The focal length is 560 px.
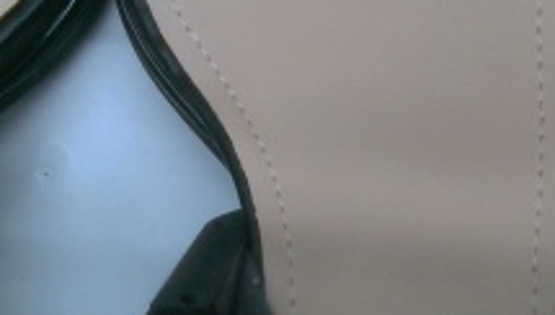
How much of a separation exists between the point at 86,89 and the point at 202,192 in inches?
1.60

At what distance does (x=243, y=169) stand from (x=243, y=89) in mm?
12

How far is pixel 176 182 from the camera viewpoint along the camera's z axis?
4.81 inches

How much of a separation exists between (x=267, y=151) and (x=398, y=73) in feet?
0.074

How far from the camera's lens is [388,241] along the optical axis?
3.12 inches

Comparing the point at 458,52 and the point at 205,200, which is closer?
the point at 458,52

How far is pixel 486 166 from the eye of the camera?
0.079m

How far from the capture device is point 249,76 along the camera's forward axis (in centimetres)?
8.6

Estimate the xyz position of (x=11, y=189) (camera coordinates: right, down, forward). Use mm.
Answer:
(-60, 8, 136)

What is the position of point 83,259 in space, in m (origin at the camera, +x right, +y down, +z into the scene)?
(-0.043, 0.023, 0.132)

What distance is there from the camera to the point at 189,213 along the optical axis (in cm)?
11.7

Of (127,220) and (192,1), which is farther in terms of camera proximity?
(127,220)

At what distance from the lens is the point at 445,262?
0.255 feet

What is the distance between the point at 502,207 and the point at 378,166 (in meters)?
0.019

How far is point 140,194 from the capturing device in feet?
0.432

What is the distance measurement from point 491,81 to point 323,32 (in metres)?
0.026

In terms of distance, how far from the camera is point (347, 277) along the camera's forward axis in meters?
0.080

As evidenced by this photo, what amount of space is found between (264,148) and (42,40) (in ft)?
0.235

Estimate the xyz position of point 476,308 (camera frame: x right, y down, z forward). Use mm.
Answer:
(29, 22, 77)

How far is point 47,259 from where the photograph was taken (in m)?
0.133

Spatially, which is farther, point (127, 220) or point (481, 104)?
point (127, 220)
